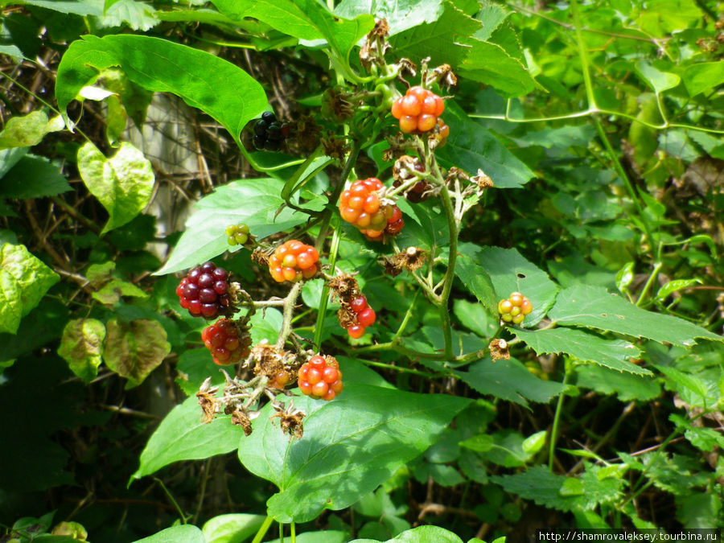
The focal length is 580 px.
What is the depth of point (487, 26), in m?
0.180
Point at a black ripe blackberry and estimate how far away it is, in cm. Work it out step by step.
Location: (205, 291)
Endpoints: (202, 264), (209, 318)
Size in pixels = √((209 - 202)² + (318 - 264)²) = 54 px
Actual size ≈ 1.4 cm
Depth = focal length · actual size / size in pixels = 580 · 1.4 / 54 = 15.0 cm
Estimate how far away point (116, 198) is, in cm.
20.6
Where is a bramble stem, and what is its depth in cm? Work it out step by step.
Location: (288, 314)
Endpoints: (279, 348), (297, 282)
Size in pixels = √((297 - 279)² + (348 - 282)²) = 68 px
Actual size ≈ 1.7 cm
Depth = focal length · actual size / size in pixels = 580 · 1.7 / 68 = 14.5 cm
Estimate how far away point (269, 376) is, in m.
0.134
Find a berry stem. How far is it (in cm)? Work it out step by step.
Location: (450, 269)
Endpoints: (446, 185), (447, 355)
Size in pixels = √((447 - 446)² + (355 - 185)²) = 170 px
Actual size ≈ 4.4 cm
Depth = focal length · actual size / size in pixels = 580 · 4.4 / 170 = 15.0 cm
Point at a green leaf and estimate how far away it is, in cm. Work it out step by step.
Location: (343, 447)
Endpoints: (263, 478), (466, 399)
Size in pixels = √((466 - 263)² + (478 - 399)²) = 218 px
Actual size ≈ 6.5 cm
Depth = focal length · actual size / size in pixels = 580 · 6.5 / 218 = 17.3 cm
